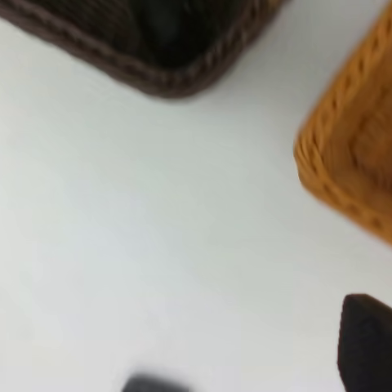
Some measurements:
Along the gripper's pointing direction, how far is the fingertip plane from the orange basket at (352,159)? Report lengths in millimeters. 180 millimeters
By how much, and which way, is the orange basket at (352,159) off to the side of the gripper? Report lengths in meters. 0.125 meters right
